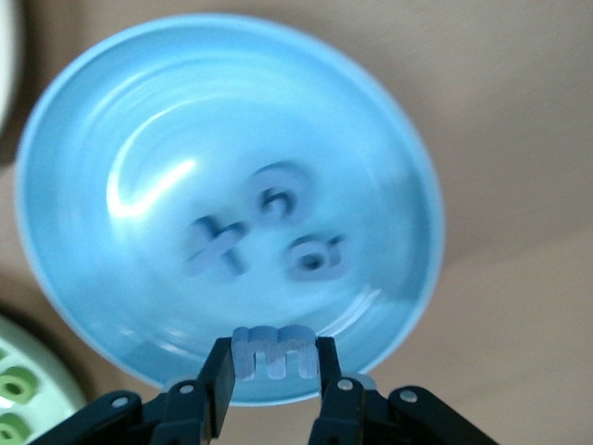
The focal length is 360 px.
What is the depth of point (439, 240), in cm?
16.9
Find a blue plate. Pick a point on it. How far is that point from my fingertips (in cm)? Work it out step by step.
Where the fingertips would meet: at (275, 354), depth ≈ 16.4 cm
Blue plate: at (220, 176), depth ≈ 17.3 cm
Ahead = object depth − fingertip depth = 17.3 − 16.4 = 0.9 cm
Right of the fingertips ≈ -2.7 cm
Down from the fingertips ≈ -8.3 cm
Straight-line distance = √(ahead² + right² + down²) = √(0.9² + (-2.7)² + (-8.3)²) = 8.8 cm
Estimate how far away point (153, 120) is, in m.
0.164
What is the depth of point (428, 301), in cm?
20.1
